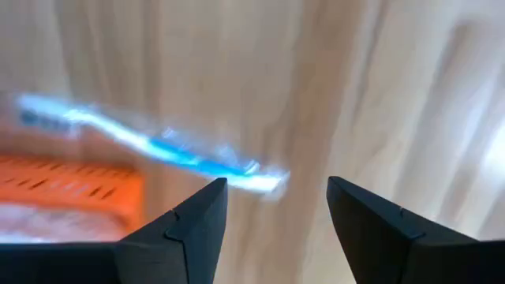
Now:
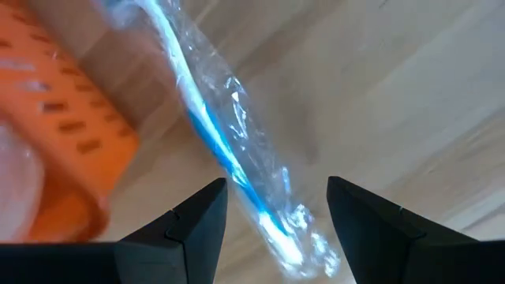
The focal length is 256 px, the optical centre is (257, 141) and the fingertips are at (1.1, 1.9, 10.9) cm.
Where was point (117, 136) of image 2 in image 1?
[123, 180]
